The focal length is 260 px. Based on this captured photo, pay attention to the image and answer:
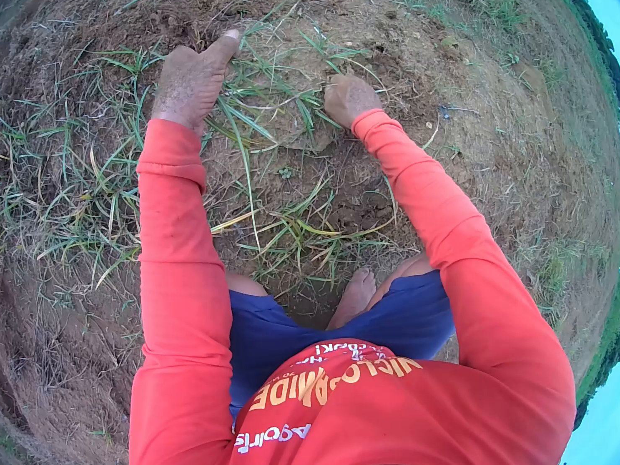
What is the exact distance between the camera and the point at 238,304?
32.3cm

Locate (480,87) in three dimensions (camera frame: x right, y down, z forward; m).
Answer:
(0.527, -0.445, 0.565)

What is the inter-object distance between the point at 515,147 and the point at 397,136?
0.650m

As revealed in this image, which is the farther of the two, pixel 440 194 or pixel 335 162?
pixel 335 162

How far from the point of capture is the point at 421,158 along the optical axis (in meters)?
0.337

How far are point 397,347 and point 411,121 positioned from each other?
49.7 cm

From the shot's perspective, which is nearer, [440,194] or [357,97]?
[440,194]

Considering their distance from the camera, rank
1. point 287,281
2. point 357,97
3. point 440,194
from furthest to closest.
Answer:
point 287,281 → point 357,97 → point 440,194

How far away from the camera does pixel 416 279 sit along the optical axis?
1.371 feet

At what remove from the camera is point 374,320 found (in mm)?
451

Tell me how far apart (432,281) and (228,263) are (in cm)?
46.1

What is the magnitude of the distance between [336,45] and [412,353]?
0.661 meters

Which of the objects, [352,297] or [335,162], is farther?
[352,297]

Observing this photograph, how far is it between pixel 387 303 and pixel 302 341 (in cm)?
16.7

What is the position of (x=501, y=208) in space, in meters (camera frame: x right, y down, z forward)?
(0.668, -0.083, 0.712)

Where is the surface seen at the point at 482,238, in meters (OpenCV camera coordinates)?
(0.212, 0.007, 0.263)

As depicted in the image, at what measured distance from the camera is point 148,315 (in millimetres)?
216

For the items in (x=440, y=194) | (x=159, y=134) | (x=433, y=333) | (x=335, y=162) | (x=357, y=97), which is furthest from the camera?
(x=335, y=162)

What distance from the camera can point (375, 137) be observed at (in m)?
0.357

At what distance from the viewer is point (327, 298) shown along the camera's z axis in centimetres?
70.8

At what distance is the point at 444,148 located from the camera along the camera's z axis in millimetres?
576

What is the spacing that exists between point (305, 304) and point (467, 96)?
0.763 metres

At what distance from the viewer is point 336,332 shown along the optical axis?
18.21 inches
